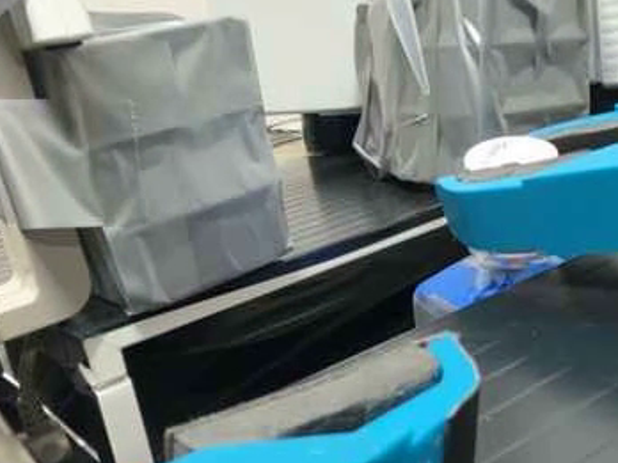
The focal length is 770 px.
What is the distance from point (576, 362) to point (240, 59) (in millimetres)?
202

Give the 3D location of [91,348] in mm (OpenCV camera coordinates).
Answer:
(-89, 49, 326)

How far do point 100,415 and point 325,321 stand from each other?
0.126m

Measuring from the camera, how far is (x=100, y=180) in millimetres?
317

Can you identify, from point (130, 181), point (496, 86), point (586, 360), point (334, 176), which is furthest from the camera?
point (334, 176)

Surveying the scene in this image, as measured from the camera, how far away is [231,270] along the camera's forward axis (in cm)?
35.0

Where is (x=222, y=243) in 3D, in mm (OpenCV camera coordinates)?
(-38, 6, 347)

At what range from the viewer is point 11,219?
1.044ft

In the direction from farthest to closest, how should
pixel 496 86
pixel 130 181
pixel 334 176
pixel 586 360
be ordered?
pixel 334 176 > pixel 496 86 > pixel 130 181 > pixel 586 360

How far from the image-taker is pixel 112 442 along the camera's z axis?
335mm

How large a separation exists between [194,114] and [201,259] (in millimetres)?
63

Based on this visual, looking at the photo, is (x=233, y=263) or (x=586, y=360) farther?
(x=233, y=263)

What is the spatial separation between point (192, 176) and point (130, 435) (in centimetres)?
11.6

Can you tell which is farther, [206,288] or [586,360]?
[206,288]

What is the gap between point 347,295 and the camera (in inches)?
16.11

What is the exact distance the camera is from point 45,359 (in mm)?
356

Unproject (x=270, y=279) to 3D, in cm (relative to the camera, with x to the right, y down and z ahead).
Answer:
(-1.8, 2.3, 36.5)

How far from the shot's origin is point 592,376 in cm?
20.5

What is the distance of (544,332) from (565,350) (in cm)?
1.5

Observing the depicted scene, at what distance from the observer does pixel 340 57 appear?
589mm

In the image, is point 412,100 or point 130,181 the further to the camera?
point 412,100

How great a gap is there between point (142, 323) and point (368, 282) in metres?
0.130

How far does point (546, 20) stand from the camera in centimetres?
42.1
